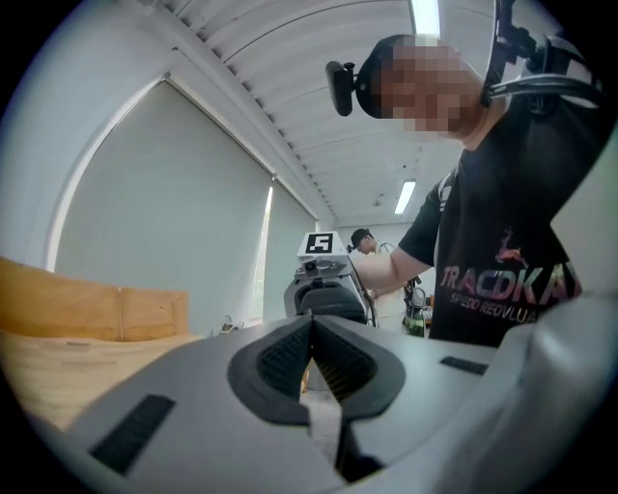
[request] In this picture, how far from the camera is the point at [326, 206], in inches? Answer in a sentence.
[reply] The point at [326, 206] sits 133.4 inches from the camera.
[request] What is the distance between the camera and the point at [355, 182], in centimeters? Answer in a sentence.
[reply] The camera is separated from the point at [355, 182] by 248.0 centimeters.
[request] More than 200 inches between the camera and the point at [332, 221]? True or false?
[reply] False
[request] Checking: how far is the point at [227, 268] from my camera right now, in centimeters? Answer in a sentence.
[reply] The point at [227, 268] appears at a camera distance of 127.8 centimeters.
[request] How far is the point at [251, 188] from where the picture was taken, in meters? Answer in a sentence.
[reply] From the lens, the point at [251, 188] is about 1.597 meters away.
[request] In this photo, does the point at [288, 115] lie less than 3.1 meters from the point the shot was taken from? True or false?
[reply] True
